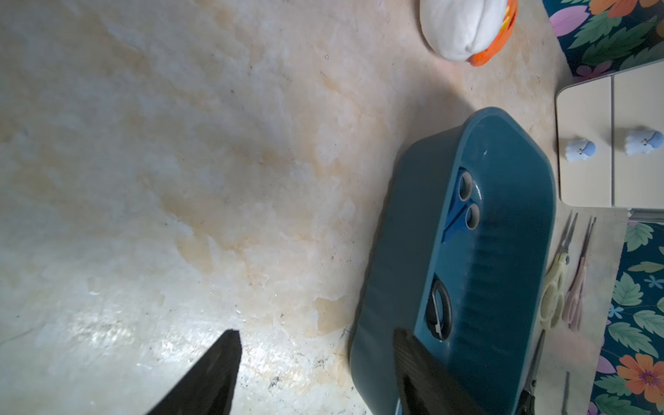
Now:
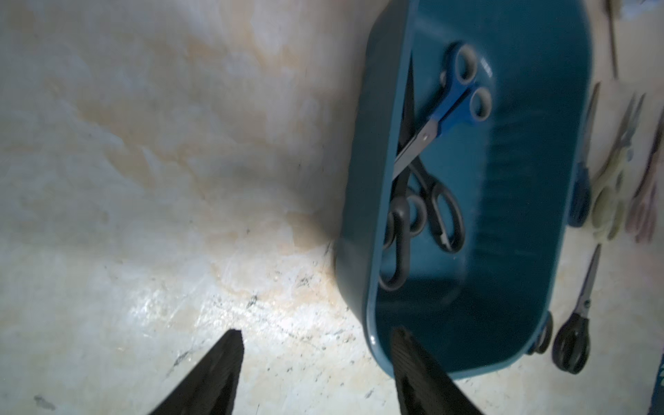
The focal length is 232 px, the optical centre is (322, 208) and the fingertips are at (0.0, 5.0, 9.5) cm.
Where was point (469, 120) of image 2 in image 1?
[463, 229]
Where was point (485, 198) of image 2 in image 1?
[468, 293]
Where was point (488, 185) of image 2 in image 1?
[472, 283]
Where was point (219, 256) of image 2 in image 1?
[253, 339]
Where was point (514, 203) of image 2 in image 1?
[492, 303]
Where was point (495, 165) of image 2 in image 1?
[478, 266]
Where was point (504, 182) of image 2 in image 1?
[484, 282]
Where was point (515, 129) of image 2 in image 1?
[497, 240]
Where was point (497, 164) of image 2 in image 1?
[480, 266]
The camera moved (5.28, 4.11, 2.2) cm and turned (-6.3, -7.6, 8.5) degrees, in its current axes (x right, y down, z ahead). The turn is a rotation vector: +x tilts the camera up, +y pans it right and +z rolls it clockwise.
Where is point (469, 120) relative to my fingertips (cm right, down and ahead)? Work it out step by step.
Same point in image 1: (463, 229)
Lens distortion: small, but non-square pixels can throw off triangulation
Estimated depth ~ 20.2 cm
Right of the camera ~ 12.9 cm
Down from the camera ~ -7.2 cm
Offset = (right, down, depth) - fingertips = (12.9, -7.2, 20.2) - (0.0, 5.0, 9.5) = (12.9, -12.2, 10.7) cm
Would the fingertips close on that exact spot? no
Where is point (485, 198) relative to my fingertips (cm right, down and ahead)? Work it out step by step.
Same point in image 1: (468, 293)
Lens distortion: small, but non-square pixels can throw off triangulation
Estimated depth ~ 21.8 cm
Right of the camera = (x - centre x) * depth / focal length = (485 - 322) * 21.8 / 232 = 15.3 cm
Down from the camera = (y - centre y) * depth / focal length = (198 - 208) * 21.8 / 232 = -0.9 cm
Offset = (right, down, depth) - fingertips = (15.3, -0.9, 21.8) - (0.0, 5.0, 9.5) = (15.3, -5.9, 12.3) cm
Would the fingertips close on that exact spot? no
